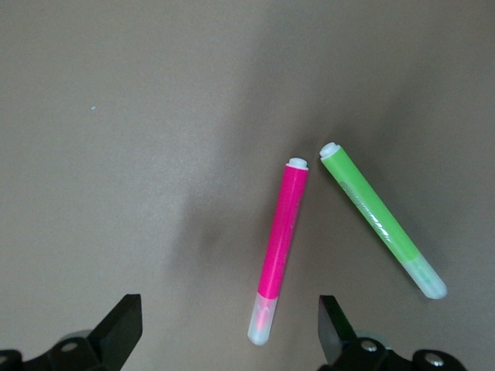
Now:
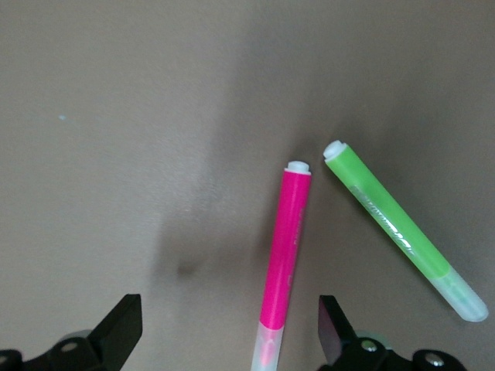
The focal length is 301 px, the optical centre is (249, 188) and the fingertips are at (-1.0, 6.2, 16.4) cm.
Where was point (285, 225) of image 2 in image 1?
[284, 212]
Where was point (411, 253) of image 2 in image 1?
[387, 240]
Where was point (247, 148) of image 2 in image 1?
[254, 144]
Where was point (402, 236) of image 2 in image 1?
[381, 226]
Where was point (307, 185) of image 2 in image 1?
[304, 178]
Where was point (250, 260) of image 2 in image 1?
[252, 241]
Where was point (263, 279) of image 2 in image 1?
[262, 257]
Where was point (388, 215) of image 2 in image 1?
[371, 208]
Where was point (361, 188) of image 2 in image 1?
[350, 184]
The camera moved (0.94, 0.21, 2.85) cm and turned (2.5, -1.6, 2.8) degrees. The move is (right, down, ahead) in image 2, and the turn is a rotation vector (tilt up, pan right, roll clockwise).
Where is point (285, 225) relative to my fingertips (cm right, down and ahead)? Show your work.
Same point in image 1: (284, 212)
Lens distortion: small
Corrected for the turn = (284, 212) rotated by (-2.5, 1.6, -2.8) degrees = (294, 223)
Parallax in x = 294 − 285 = 9 px, too small to triangulate
Depth by eye ≈ 16.6 cm
Right of the camera = (x − centre x) × depth / focal length = (285 − 249) × 16.6 / 301 = 2.0 cm
Down from the camera = (y − centre y) × depth / focal length = (225 − 188) × 16.6 / 301 = 2.0 cm
Offset = (right, down, depth) − fingertips = (2.0, 2.0, 16.6) − (-1.0, 6.2, 16.4) = (3.0, -4.2, 0.2) cm
Would closing now pinch that exact spot? no
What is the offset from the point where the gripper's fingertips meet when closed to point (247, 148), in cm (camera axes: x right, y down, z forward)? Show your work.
Same point in image 1: (254, 144)
Lens distortion: small
Corrected for the turn = (254, 144) rotated by (-2.5, 1.6, -2.8) degrees = (261, 157)
Parallax in x = 261 − 247 = 14 px
Pixels from centre = 261 − 249 = 12 px
Depth = (focal length × move right − pixels from centre × move ahead) / parallax = (301 × 0.94 − 12 × 2.85) / 14 = (282.94 − 34.2) / 14 = 248.74 / 14 = 17.8 cm
Right of the camera = (x − centre x) × depth / focal length = (247 − 249) × 17.8 / 301 = -0.1 cm
Down from the camera = (y − centre y) × depth / focal length = (148 − 188) × 17.8 / 301 = -2.4 cm
Offset = (right, down, depth) − fingertips = (-0.1, -2.4, 17.8) − (-1.0, 6.2, 16.4) = (0.9, -8.6, 1.4) cm
Would closing now pinch that exact spot? no
